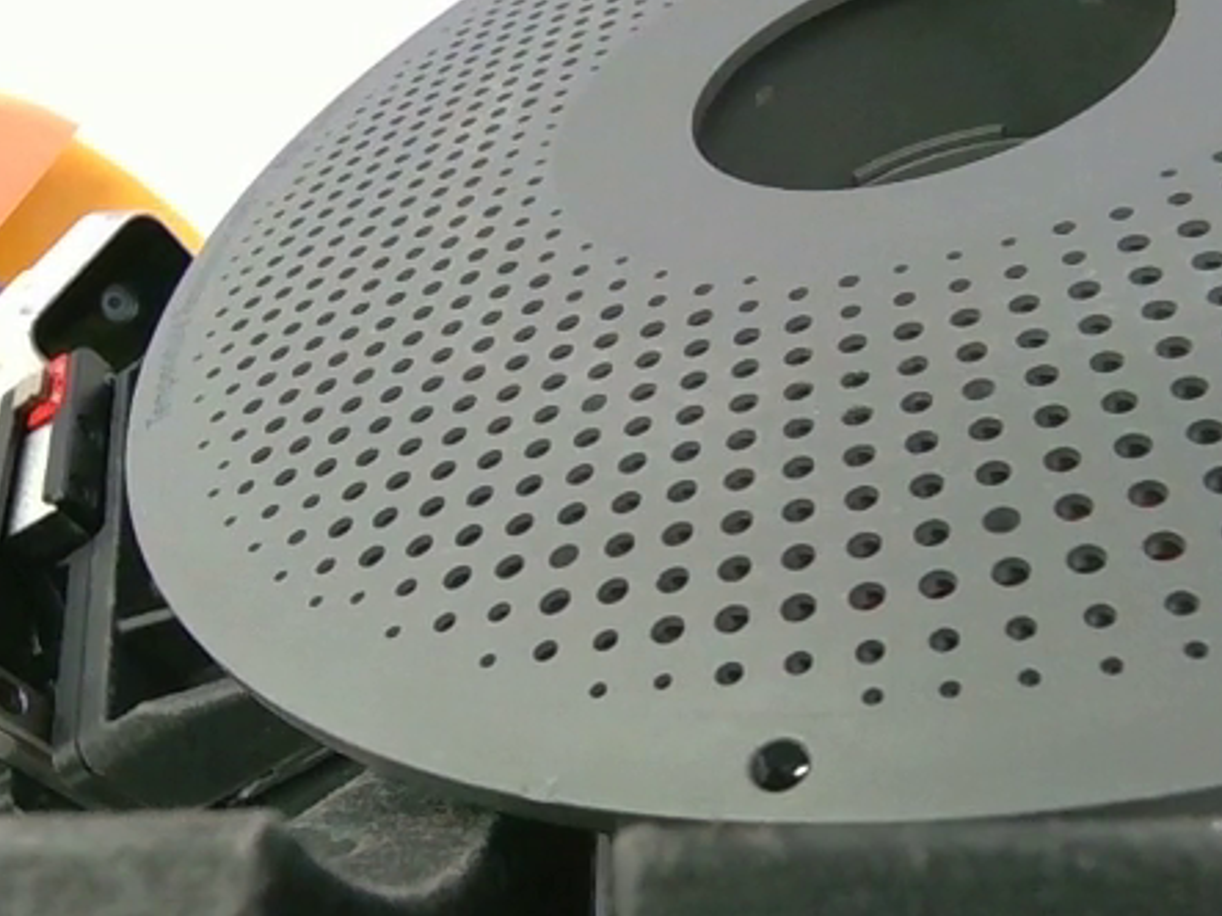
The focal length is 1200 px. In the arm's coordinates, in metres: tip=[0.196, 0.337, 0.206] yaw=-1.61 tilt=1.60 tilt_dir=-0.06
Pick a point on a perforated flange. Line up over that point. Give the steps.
Perforated flange: at (1184, 459)
Where the gripper would land: (610, 617)
Offset right in the picture ≈ 0.068 m
Offset up in the picture ≈ -0.033 m (measured parallel to the ground, though from here the point appears above the landing spot)
Picture right, in the arm's axes = (cos(yaw), sin(yaw)) = (cos(-1.61), sin(-1.61)) = (-0.039, -0.999)
Picture up, in the arm's axes = (-sin(yaw), cos(yaw)) = (0.999, -0.039)
Move = offset right · picture right + offset up · picture up = 0.068 · (-0.039, -0.999) + (-0.033) · (0.999, -0.039) = (-0.036, -0.067) m
Goal = tip + move = (0.196, 0.337) + (-0.036, -0.067) = (0.160, 0.270) m
Distance to move = √((-0.036)² + (-0.067)²) = 0.076 m
Lined up before moving (within 0.02 m)? 0.076 ≥ 0.02, so no
